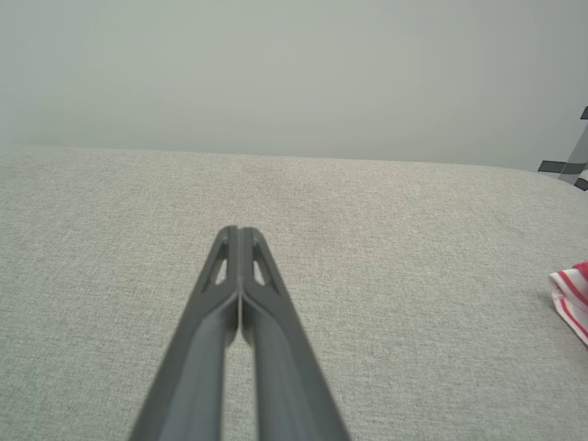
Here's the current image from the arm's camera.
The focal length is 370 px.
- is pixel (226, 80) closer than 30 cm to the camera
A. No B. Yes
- A
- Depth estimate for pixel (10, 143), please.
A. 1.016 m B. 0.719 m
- B
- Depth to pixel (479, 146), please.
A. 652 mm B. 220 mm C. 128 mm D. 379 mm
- A
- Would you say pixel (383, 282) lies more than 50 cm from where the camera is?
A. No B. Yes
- A
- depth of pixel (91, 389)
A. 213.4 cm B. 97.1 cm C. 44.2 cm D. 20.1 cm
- D
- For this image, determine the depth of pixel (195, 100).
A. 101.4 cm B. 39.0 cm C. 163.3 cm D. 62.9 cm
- D
